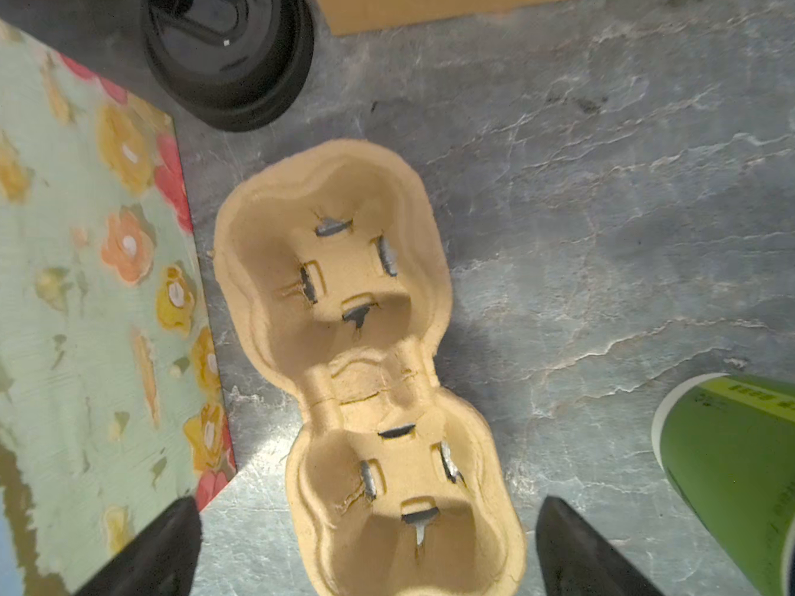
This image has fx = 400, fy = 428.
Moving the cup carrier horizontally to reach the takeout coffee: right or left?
Right.

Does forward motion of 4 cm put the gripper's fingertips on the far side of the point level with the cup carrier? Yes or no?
No.

